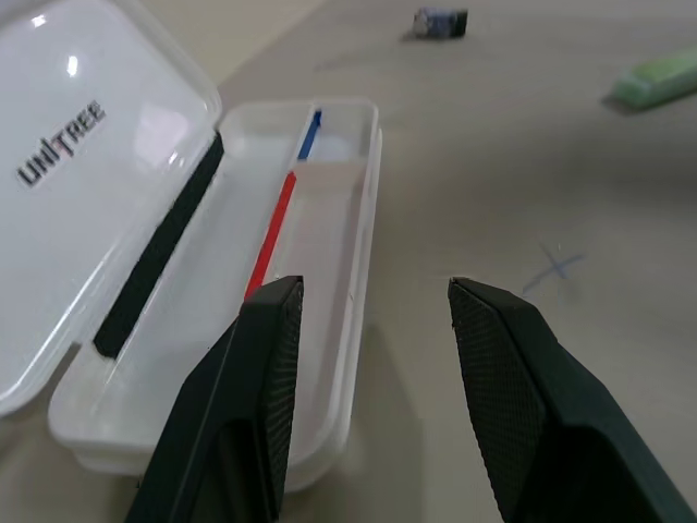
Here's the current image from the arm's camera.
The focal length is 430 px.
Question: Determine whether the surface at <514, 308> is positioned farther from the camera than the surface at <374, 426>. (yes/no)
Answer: No.

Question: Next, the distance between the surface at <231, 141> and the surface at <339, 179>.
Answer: Roughly 7.5 cm.

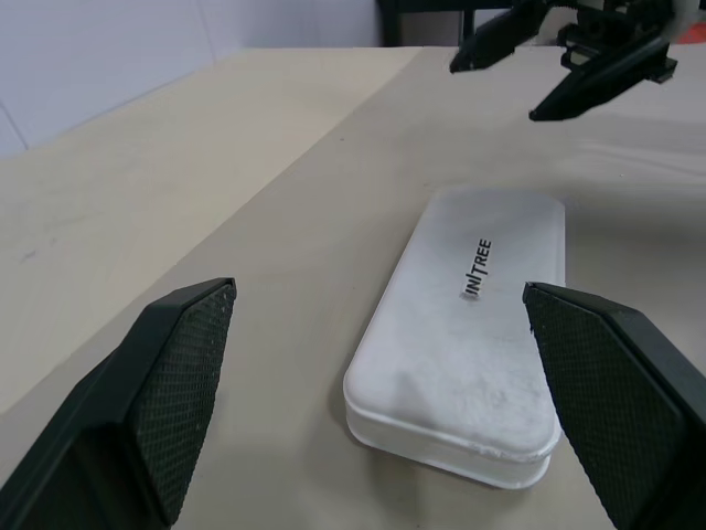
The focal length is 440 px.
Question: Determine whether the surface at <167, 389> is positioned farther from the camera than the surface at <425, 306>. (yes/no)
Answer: No.

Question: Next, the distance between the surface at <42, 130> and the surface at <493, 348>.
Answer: Roughly 61.1 cm.

